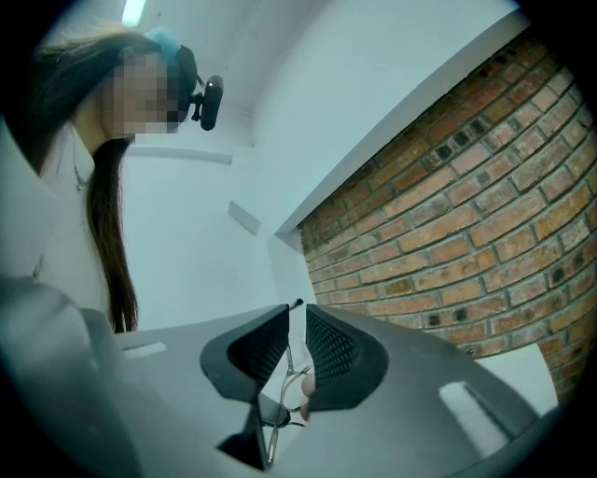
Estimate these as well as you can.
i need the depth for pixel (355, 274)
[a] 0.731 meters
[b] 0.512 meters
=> [b] 0.512 meters
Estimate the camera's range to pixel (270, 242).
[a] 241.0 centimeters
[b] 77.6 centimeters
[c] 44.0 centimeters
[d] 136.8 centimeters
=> [b] 77.6 centimeters
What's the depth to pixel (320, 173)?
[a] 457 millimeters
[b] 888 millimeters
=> [a] 457 millimeters
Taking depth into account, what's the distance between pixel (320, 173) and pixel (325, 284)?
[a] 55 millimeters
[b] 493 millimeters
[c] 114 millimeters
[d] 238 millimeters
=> [b] 493 millimeters
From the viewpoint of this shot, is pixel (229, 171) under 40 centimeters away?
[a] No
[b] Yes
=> [a] No
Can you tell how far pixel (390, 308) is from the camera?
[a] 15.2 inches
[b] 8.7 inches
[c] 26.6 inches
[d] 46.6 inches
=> [a] 15.2 inches
